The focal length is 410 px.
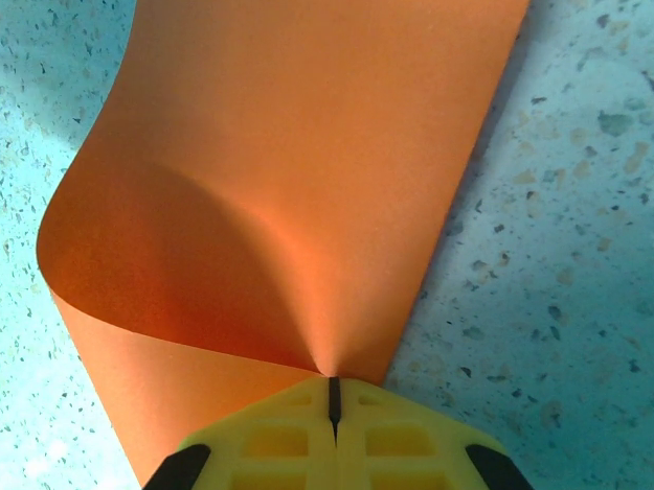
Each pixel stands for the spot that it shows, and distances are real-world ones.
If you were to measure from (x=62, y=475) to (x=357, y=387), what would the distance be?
0.14 metres

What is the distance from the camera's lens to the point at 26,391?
158 millimetres

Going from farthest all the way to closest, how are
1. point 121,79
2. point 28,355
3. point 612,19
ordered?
point 28,355 → point 121,79 → point 612,19

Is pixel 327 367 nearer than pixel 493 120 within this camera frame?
No

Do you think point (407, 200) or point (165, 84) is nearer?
point (407, 200)

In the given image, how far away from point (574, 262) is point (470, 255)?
0.02 meters

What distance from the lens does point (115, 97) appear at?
112 mm

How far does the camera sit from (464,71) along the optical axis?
0.237ft

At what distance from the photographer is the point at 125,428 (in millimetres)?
124

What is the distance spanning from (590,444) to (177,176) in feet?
0.35

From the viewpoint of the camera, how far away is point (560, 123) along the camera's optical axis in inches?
2.69

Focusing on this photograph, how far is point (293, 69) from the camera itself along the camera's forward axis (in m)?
0.09

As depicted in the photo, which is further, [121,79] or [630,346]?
[121,79]

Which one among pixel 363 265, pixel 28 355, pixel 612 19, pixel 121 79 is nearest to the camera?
pixel 612 19

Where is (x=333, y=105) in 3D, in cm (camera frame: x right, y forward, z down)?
(0.1, 8.4, -2.9)

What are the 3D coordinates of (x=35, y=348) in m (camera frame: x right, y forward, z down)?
(-0.108, 0.151, 0.038)

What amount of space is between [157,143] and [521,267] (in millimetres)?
92

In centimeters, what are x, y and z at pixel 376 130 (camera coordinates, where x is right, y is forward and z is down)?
(1.0, 8.1, -2.3)

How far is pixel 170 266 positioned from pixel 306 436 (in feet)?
0.21

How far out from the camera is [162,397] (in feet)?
0.38

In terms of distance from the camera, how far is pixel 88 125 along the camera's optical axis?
121mm

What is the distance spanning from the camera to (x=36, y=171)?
0.14m

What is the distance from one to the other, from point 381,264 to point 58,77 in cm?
11.5
